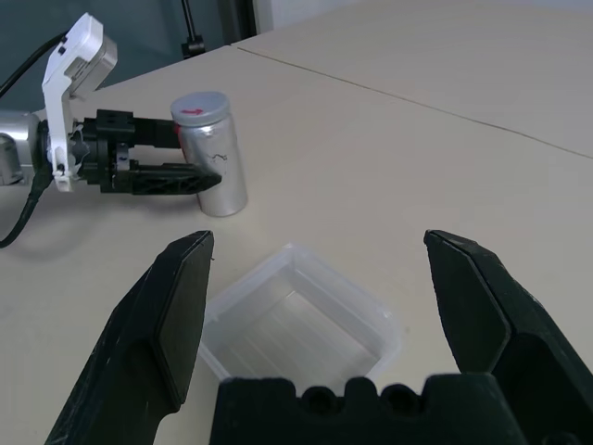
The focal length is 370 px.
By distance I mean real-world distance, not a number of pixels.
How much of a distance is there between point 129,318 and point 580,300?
1.040ft

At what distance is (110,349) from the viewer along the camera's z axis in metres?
0.074

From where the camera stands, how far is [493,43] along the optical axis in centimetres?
70.3

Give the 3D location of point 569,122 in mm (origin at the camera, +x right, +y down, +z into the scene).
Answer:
(357, -125, 460)

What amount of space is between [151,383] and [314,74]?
65.4cm

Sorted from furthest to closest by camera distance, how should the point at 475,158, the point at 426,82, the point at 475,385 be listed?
1. the point at 426,82
2. the point at 475,158
3. the point at 475,385

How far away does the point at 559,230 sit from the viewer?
326mm

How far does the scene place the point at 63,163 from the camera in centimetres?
28.3

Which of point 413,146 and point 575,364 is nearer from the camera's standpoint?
point 575,364

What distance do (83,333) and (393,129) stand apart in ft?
1.360

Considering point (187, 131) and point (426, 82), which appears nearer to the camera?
point (187, 131)

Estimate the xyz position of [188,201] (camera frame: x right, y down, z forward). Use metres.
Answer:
(-0.110, -0.022, 0.402)

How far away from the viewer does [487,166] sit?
40.7 centimetres

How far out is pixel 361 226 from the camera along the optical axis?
0.349m

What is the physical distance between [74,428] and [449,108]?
0.559 meters

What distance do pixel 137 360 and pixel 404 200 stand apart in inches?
13.26

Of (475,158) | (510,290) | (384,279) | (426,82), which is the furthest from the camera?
(426,82)

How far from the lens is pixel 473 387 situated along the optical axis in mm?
60

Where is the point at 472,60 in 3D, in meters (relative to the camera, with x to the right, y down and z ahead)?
(0.324, -0.284, 0.641)

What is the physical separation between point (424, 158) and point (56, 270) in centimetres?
40.2

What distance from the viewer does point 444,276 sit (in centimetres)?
10.9

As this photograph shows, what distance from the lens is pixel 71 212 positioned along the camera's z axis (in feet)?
1.327

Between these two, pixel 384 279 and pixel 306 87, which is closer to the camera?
pixel 384 279
